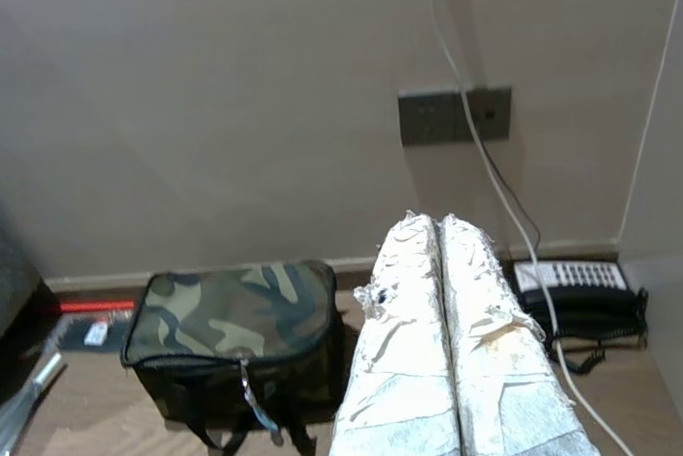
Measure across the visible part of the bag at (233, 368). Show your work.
Real span ≈ 28.4 cm
Edges: (227, 270), (239, 447)
Span in pixels = √((239 − 227)² + (447 − 270)²) = 177 px
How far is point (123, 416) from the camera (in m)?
0.883
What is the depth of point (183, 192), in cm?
90.5
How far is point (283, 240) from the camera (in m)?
0.979
